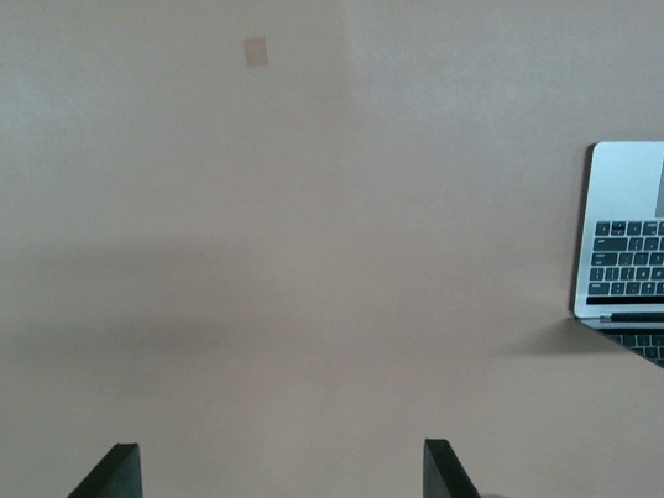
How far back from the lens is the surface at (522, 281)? 59.1cm.
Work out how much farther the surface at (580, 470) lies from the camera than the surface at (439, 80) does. 10.0cm.
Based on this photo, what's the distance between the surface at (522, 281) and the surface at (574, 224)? 9.0cm.
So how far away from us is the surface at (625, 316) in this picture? 60.0cm.
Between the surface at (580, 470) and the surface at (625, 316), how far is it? 22.2cm.
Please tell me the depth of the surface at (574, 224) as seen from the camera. 58.1cm.
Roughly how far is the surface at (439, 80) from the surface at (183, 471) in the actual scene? 58.6cm.
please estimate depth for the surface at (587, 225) 57.6cm.
